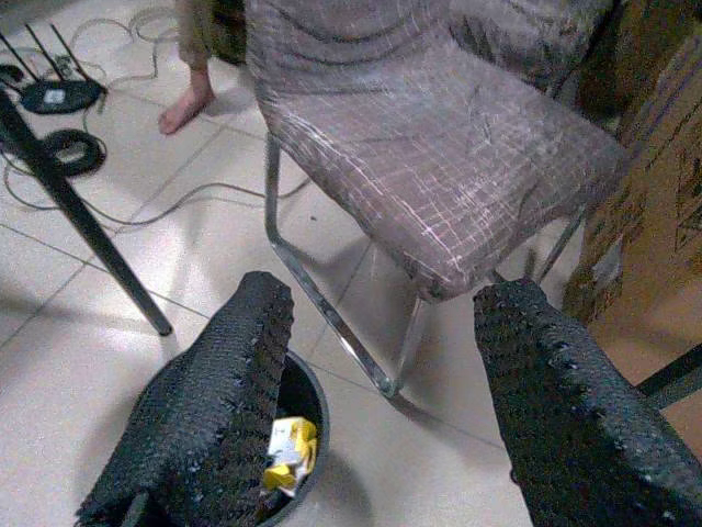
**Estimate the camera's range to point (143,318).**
approximately 35.4 in

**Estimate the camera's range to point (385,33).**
approximately 28.3 in

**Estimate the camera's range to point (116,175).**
approximately 44.8 in

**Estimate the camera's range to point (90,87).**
approximately 51.7 in

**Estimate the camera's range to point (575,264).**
approximately 39.7 in

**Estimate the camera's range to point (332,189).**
approximately 23.6 in

